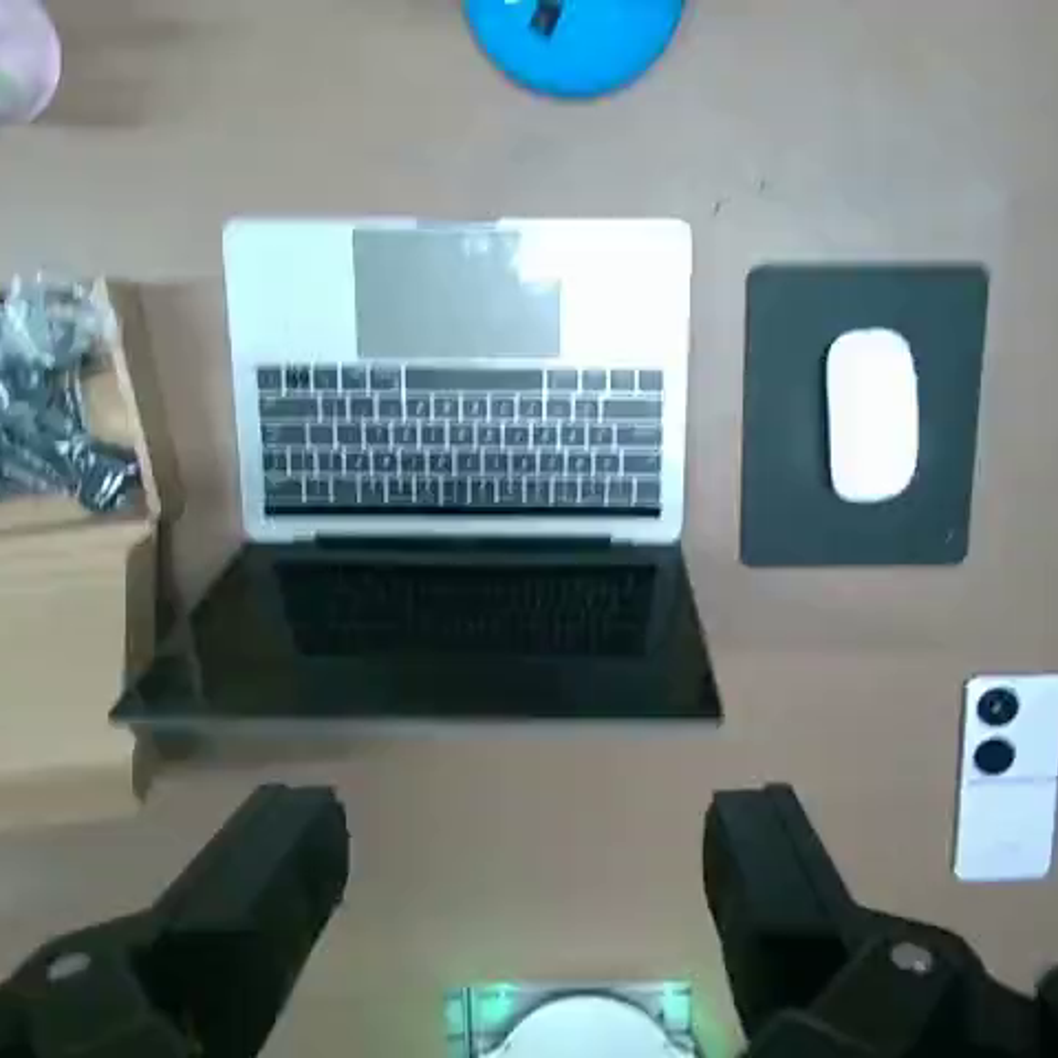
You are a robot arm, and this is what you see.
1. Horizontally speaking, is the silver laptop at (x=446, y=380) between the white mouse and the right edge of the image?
No
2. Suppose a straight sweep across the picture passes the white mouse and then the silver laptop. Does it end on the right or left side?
Left
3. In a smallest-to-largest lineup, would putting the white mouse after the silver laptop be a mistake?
Yes
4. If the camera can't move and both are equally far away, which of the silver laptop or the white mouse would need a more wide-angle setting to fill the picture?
The silver laptop
